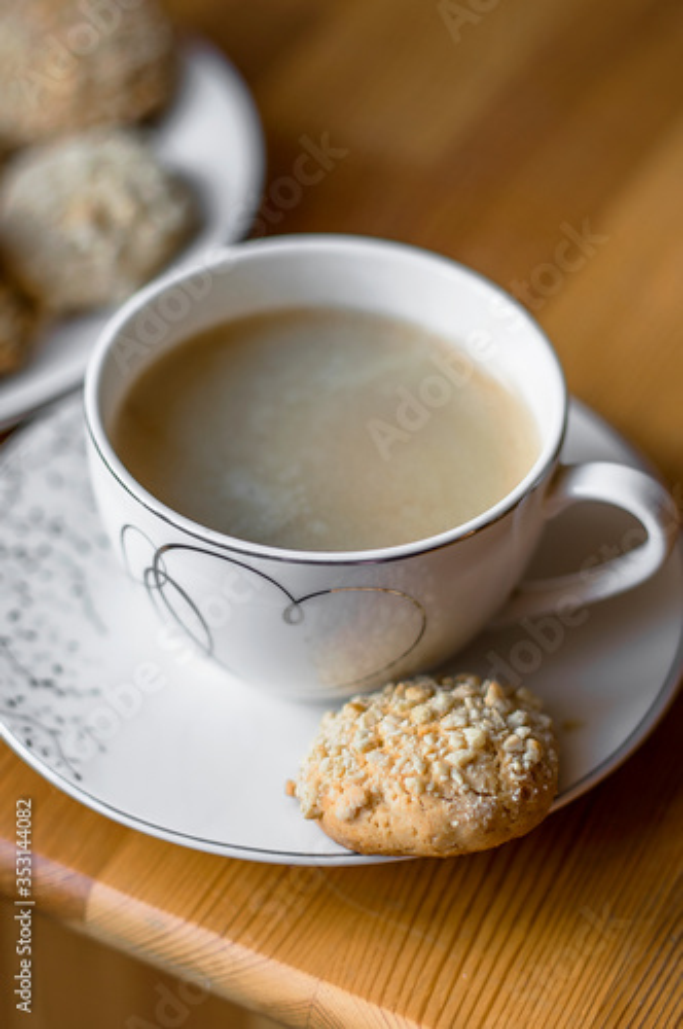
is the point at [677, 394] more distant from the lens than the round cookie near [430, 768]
Yes.
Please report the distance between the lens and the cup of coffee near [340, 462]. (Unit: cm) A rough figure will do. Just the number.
39
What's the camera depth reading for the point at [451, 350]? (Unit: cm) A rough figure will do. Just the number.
41
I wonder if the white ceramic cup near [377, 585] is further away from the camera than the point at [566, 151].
No.
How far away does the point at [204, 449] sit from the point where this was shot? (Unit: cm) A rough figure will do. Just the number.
39
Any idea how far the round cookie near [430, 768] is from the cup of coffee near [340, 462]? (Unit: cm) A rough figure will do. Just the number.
7
